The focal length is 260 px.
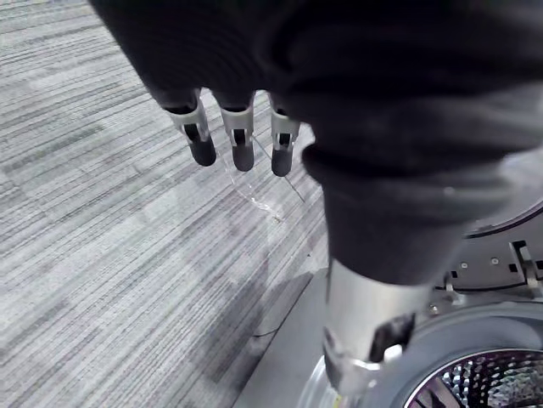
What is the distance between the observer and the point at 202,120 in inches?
5.12

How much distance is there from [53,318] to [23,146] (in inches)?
11.63

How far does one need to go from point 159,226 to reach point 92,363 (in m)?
0.25

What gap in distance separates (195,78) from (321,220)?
73.1 centimetres

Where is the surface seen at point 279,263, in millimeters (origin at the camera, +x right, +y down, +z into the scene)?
(6, 132, 653)

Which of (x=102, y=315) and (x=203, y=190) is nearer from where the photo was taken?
(x=102, y=315)

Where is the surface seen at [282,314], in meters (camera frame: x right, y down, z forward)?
(0.012, 0.248, 0.619)

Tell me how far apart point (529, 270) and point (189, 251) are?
1.763ft

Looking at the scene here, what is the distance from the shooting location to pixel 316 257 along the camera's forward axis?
72.2 cm

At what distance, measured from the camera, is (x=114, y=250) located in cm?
47.3

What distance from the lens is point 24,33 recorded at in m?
0.49

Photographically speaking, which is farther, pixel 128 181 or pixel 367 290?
pixel 128 181

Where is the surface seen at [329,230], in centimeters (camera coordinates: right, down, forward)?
(1.4, 0.5, 6.6)

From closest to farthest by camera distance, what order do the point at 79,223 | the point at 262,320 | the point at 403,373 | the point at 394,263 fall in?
the point at 394,263 → the point at 403,373 → the point at 79,223 → the point at 262,320

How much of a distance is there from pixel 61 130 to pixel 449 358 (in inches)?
28.90

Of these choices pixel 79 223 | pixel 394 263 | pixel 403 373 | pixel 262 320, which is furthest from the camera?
pixel 262 320

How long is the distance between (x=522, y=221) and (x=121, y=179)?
0.63m

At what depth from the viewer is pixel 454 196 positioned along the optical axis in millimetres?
50

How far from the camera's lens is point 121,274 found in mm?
468

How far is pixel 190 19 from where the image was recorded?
5.0 centimetres

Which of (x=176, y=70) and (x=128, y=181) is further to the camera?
(x=128, y=181)

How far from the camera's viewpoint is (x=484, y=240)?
31.1cm

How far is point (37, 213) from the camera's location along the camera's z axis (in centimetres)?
42.8
